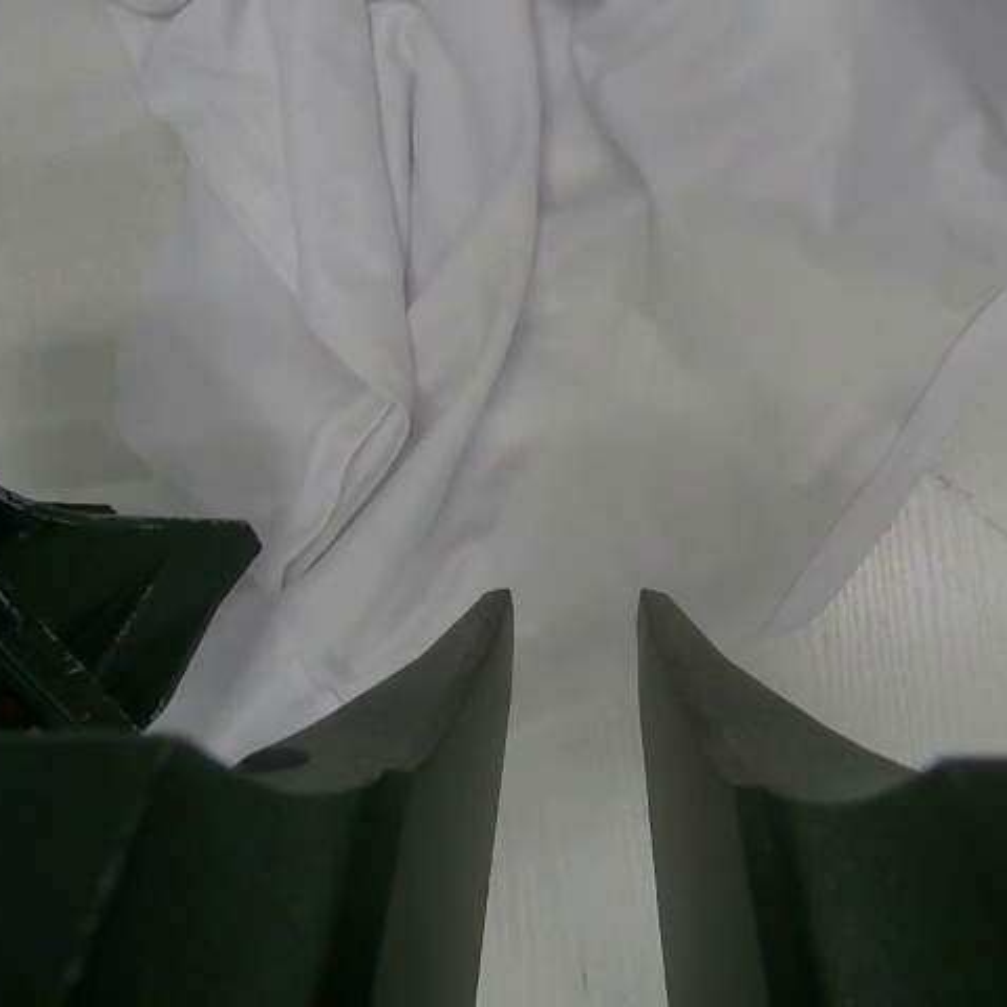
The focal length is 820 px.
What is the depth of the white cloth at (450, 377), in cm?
32.0
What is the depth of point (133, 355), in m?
0.342
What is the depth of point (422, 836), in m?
0.065
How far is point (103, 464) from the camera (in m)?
0.343
